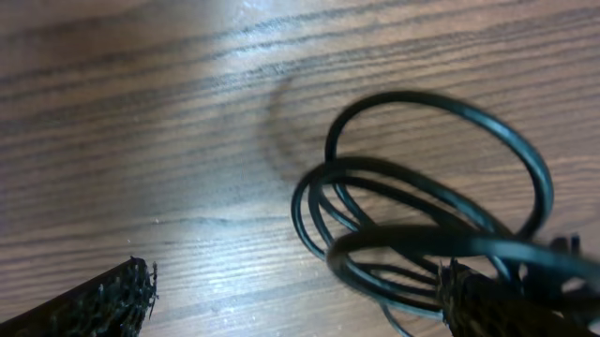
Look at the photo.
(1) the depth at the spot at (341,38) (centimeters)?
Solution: 16.4 centimeters
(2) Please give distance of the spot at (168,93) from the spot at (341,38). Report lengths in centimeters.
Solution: 9.4 centimeters
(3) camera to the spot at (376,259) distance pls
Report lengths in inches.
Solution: 9.3 inches
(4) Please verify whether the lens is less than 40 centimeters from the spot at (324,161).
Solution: Yes
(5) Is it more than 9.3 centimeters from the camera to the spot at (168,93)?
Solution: Yes
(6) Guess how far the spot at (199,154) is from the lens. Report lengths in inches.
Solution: 6.5 inches
